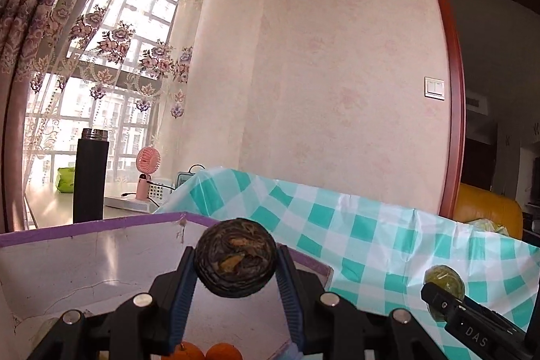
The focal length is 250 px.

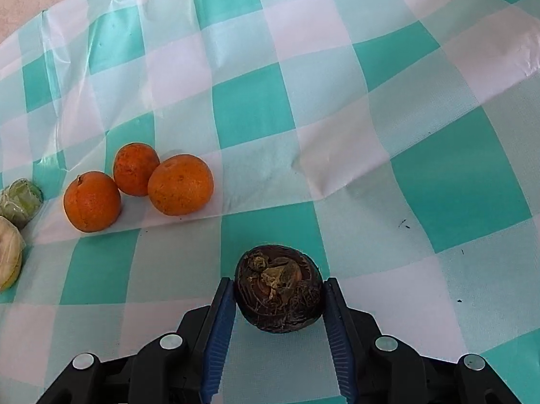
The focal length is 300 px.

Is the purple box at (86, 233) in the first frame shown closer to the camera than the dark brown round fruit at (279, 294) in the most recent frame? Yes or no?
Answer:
no
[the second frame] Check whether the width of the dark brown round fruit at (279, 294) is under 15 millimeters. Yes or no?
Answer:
no
